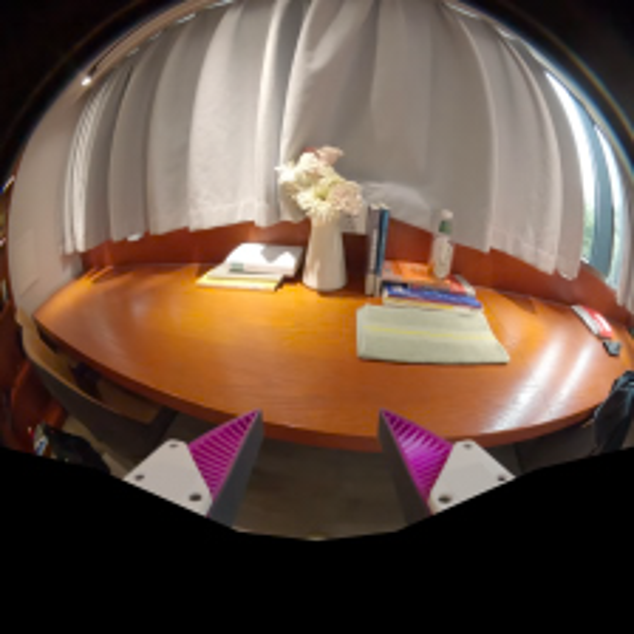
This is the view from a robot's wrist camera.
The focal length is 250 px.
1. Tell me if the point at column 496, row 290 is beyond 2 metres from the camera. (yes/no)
no
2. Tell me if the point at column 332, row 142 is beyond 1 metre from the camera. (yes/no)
no
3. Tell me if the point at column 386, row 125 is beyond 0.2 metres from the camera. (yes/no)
yes
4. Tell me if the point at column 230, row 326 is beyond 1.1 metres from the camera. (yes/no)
no
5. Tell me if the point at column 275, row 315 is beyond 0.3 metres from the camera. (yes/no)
yes
